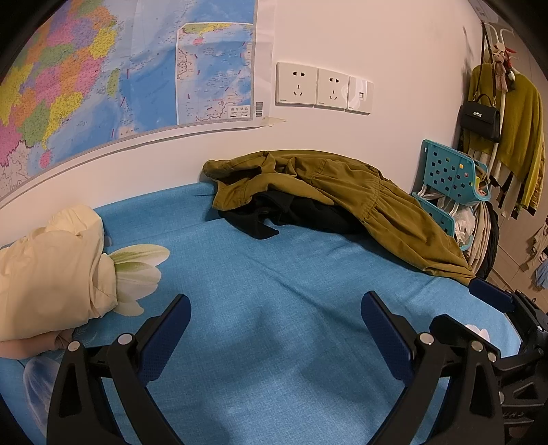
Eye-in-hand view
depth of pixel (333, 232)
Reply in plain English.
Close to 33.7 cm.
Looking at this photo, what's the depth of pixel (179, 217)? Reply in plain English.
About 35.7 cm from the camera.
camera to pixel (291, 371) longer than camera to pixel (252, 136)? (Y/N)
N.
